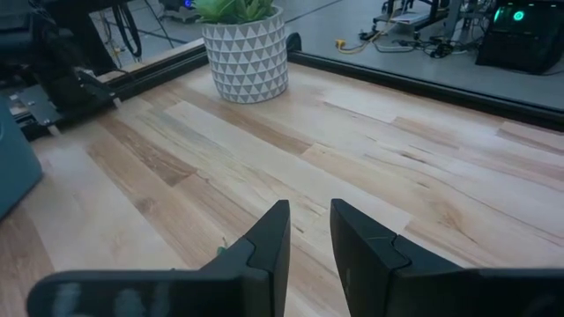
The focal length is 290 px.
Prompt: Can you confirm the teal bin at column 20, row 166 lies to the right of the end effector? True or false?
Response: false

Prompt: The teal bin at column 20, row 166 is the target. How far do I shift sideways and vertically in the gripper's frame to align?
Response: Move the gripper 13.0 in to the left and 2.8 in down.

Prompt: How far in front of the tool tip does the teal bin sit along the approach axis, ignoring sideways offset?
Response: Around 8.7 in to go.

